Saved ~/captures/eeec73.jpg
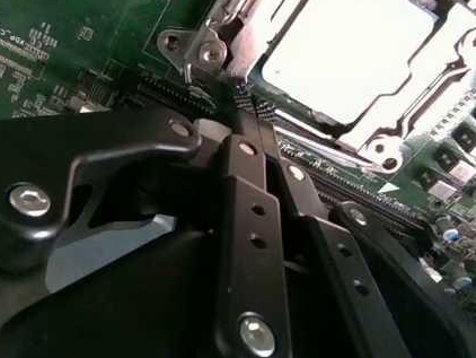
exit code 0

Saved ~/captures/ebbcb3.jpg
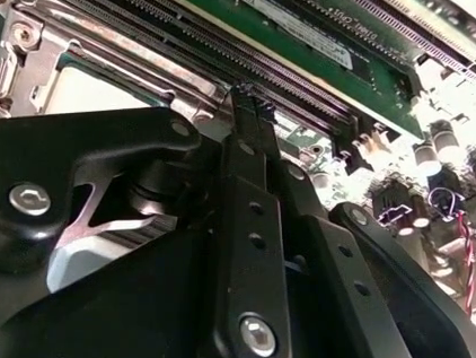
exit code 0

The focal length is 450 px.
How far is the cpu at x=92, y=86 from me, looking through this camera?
153 mm
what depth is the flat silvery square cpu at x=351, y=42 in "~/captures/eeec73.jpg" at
137 mm
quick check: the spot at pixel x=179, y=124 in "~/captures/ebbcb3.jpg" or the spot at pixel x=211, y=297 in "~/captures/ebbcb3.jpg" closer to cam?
the spot at pixel x=211, y=297 in "~/captures/ebbcb3.jpg"
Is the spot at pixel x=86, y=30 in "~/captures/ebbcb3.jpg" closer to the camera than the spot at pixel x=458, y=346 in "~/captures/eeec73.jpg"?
no
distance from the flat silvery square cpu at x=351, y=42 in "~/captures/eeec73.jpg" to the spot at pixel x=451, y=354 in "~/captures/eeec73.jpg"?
89 mm
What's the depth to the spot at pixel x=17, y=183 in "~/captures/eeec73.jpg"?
72 mm
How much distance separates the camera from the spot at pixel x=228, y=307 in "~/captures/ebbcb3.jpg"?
66 mm
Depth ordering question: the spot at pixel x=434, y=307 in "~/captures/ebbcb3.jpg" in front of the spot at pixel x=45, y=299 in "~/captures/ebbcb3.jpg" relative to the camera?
no
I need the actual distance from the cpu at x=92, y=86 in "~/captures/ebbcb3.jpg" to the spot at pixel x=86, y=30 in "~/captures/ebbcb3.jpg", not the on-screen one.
20 mm
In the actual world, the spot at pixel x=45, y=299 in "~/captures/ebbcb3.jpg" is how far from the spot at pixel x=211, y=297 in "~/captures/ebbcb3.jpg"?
24 mm
